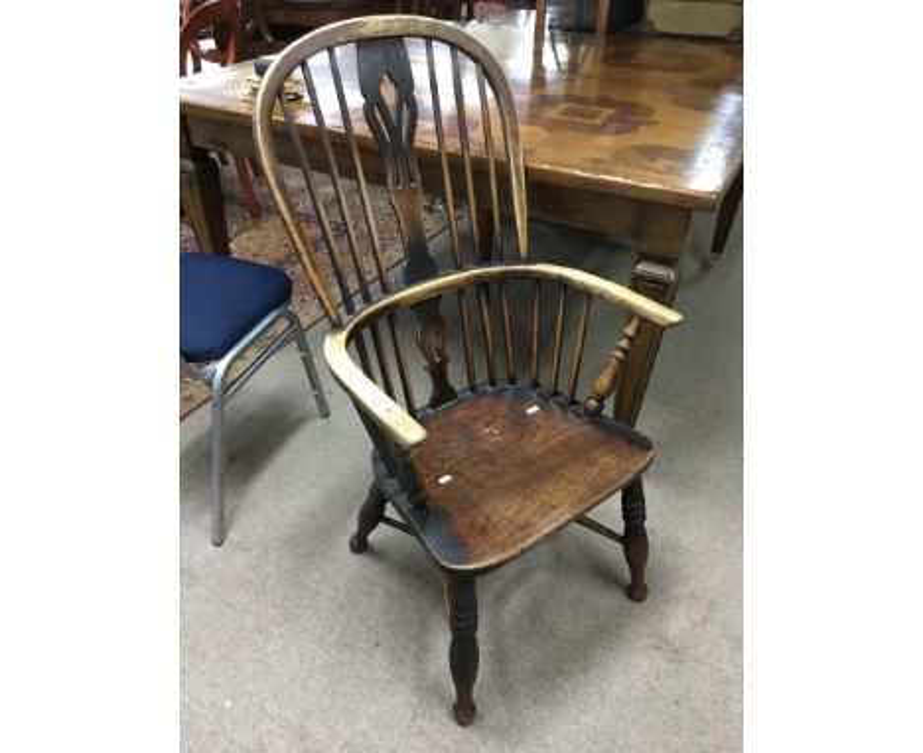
Is the width of the wooden spindle at pixel (450,213) above 1 in? -> no
Does the chair backrest at pixel (393,138) have a width larger than 9 in? -> yes
How far does the camera sit from the wooden table at pixel (574,142)? Use inches. -> 47.7 in or so.
